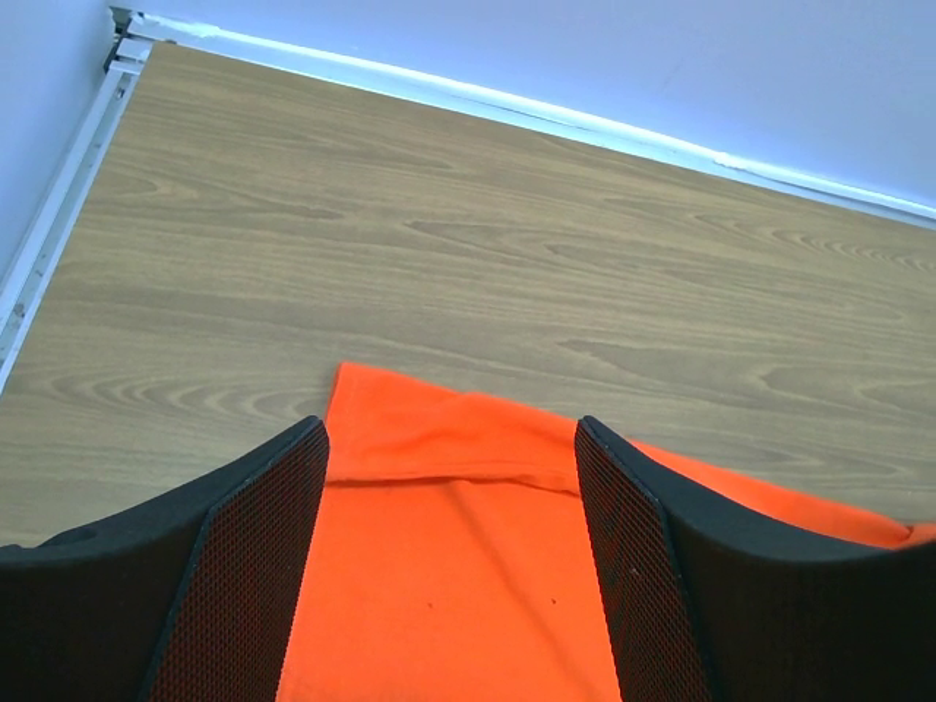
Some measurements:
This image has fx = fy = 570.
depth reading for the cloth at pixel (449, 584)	36cm
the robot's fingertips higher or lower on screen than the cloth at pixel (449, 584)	higher
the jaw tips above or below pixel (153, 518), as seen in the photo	above
